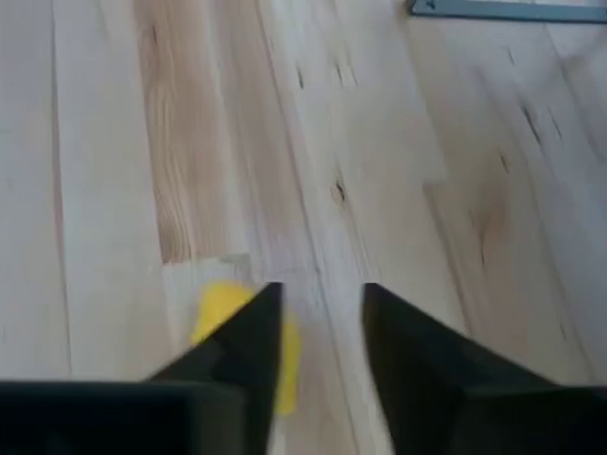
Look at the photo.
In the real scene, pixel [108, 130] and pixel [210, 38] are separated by 8.7 centimetres, point to point.
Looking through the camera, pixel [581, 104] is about 31.1 centimetres away.
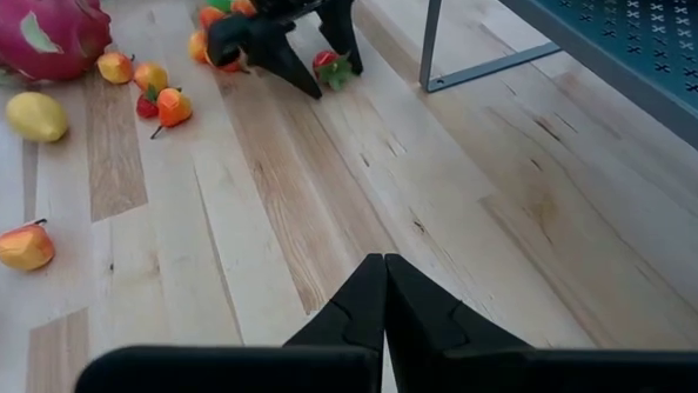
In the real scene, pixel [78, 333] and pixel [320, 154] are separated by 22.2 centimetres, point to point.
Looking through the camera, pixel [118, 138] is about 36.5 centimetres away.
